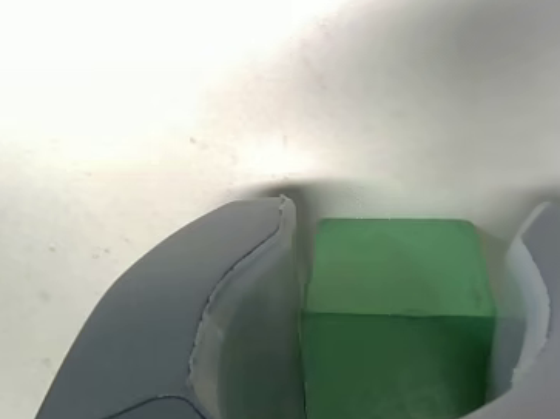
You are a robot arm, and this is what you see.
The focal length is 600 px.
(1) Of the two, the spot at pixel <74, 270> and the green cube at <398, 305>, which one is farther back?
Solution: the spot at pixel <74, 270>
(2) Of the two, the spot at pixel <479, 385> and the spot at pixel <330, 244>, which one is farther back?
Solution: the spot at pixel <330, 244>
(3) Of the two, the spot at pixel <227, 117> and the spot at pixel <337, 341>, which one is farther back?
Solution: the spot at pixel <227, 117>
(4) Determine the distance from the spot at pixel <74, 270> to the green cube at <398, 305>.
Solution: 9.8 cm
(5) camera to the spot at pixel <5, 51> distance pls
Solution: 14.4 cm
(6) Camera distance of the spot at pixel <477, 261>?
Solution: 13.2 cm
